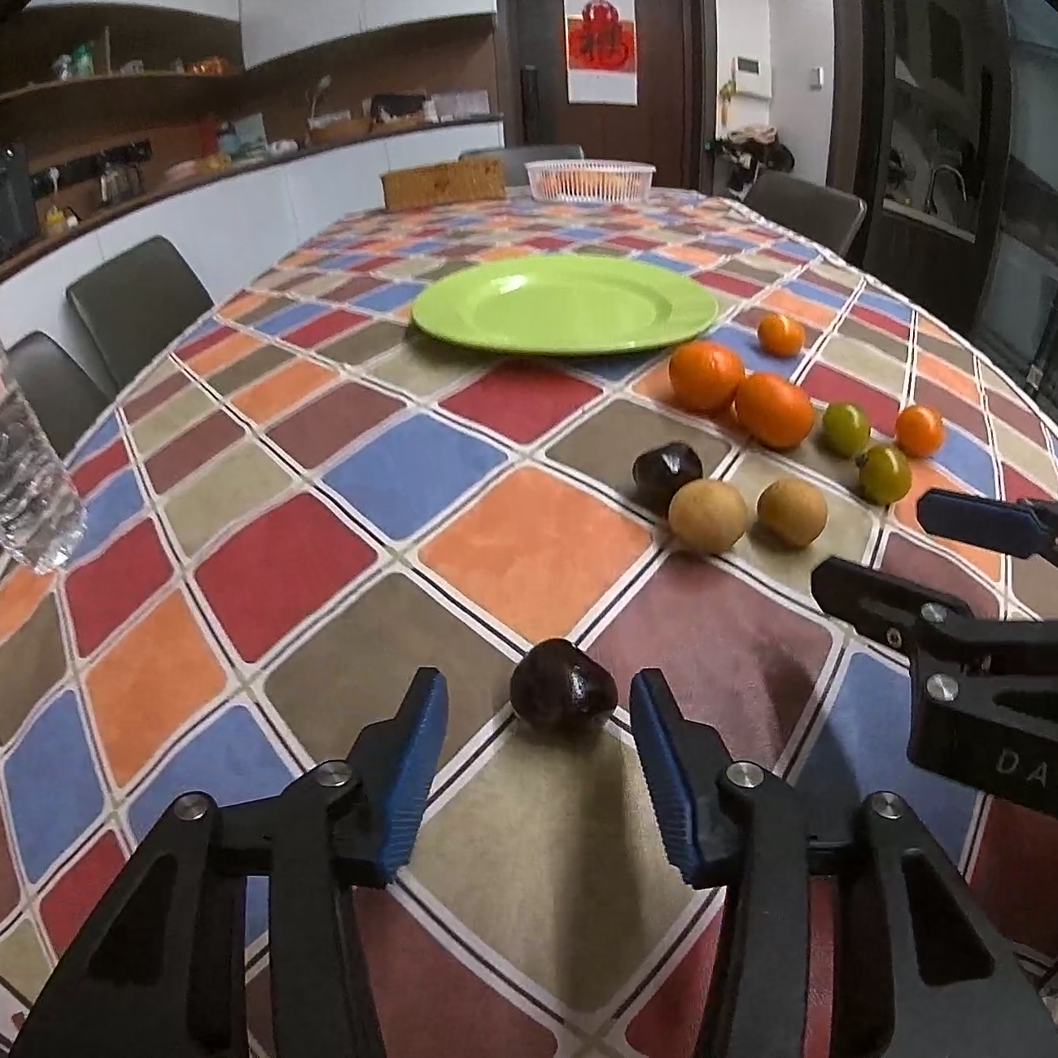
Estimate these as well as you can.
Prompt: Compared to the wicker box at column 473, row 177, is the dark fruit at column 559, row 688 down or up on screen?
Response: down

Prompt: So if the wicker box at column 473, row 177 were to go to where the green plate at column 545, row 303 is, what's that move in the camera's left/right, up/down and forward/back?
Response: right by 0.138 metres; down by 0.574 metres; back by 0.456 metres

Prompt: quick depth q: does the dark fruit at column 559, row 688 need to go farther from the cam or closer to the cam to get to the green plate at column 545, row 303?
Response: farther

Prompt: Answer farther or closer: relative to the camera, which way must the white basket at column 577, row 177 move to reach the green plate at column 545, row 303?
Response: closer

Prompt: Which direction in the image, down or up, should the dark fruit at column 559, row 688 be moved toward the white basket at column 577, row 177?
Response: up

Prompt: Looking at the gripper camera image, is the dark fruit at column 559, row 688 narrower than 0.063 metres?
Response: yes

